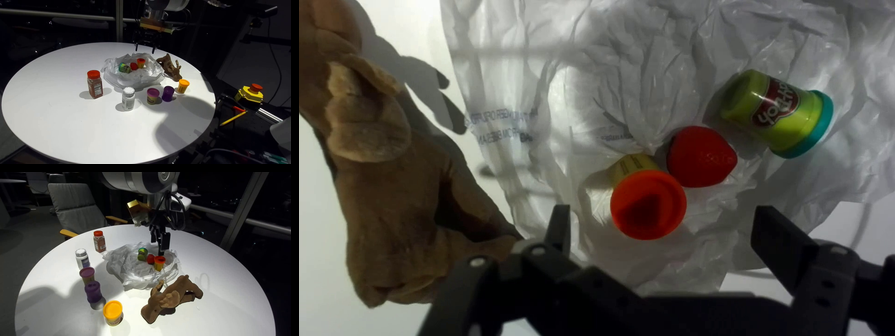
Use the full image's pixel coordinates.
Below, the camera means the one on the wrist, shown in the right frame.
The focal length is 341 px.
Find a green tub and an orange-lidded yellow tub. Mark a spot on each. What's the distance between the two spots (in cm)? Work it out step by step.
Green tub: pixel (764, 107), depth ≈ 22.3 cm
Orange-lidded yellow tub: pixel (648, 204), depth ≈ 22.9 cm
Difference across the image ≈ 9.8 cm
Depth difference = 22.9 - 22.3 = 0.6 cm
Total distance = sqrt(difference across the image^2 + depth difference^2) = sqrt(9.8^2 + 0.6^2) = 9.8 cm
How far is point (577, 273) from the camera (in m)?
0.096
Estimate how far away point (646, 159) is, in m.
0.251
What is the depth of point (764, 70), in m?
0.249
